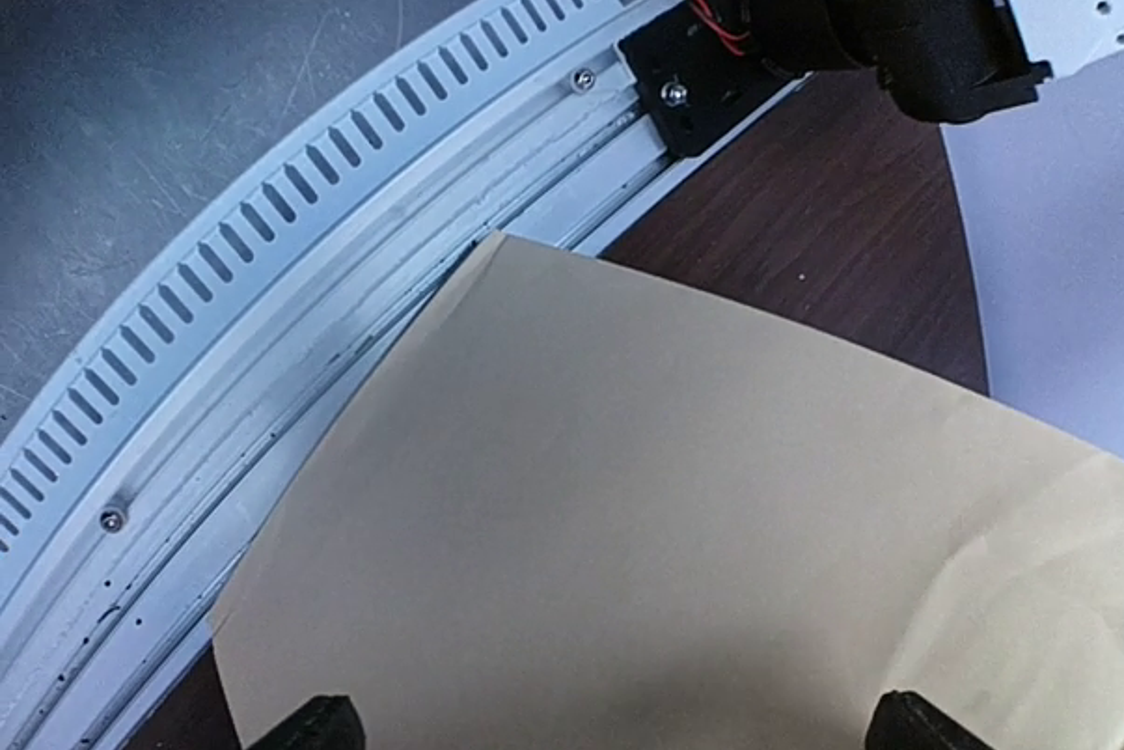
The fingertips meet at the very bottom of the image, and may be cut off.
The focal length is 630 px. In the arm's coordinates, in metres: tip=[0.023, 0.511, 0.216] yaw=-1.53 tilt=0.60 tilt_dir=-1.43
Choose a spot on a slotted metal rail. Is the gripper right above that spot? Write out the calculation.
Slotted metal rail: at (336, 280)
Spot straight below the gripper: (344, 409)
Error right in the image ≈ 0.004 m
Error up in the image ≈ 0.052 m
Image right, in the arm's axes = (cos(yaw), sin(yaw)) = (cos(-1.53), sin(-1.53)) = (0.041, -0.999)
Image up, in the arm's axes = (-sin(yaw), cos(yaw)) = (0.999, 0.041)
Move = error right × image right + error up × image up = 0.004 × (0.041, -0.999) + 0.052 × (0.999, 0.041) = (0.052, -0.002) m
Target = tip + move = (0.023, 0.511) + (0.052, -0.002) = (0.075, 0.509) m
Length of the move = √(0.052² + (-0.002)²) = 0.052 m
Lined up (within 0.02 m)? 0.052 ≥ 0.02, so no
